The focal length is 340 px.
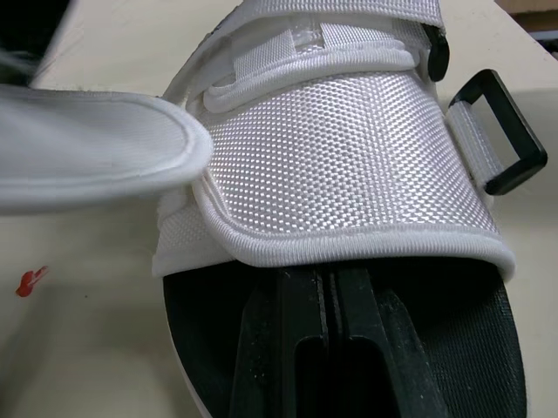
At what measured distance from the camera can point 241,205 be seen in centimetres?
8.2

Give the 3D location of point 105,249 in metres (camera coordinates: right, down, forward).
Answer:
(-0.071, 0.016, 0.138)

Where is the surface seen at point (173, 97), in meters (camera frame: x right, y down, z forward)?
(-0.043, -0.045, 0.138)

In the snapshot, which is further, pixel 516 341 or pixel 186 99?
pixel 186 99

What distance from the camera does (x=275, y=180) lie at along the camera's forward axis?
0.268ft

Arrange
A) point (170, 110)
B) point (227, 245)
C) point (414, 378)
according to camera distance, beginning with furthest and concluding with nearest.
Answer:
1. point (170, 110)
2. point (227, 245)
3. point (414, 378)

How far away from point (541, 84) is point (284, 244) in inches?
7.50

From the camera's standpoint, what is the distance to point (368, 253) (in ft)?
0.222

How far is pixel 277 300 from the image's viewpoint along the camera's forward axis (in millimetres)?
65

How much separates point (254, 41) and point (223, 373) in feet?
0.313

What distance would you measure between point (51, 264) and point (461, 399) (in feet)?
0.485

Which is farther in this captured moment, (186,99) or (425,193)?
(186,99)

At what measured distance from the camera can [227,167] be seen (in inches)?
3.69

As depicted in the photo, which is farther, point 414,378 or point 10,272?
point 10,272

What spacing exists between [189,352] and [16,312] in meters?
0.076

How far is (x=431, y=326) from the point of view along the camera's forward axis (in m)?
0.088

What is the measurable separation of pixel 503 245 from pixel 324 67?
6.4 cm

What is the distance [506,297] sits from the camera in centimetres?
9.1

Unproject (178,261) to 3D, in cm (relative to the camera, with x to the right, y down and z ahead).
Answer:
(-2.9, 1.5, 9.8)

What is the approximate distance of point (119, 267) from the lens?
0.426 feet

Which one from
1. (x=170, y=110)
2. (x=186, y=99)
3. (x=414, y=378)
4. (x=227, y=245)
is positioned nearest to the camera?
(x=414, y=378)

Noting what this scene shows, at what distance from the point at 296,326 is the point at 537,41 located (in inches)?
9.95

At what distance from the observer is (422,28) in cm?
10.5
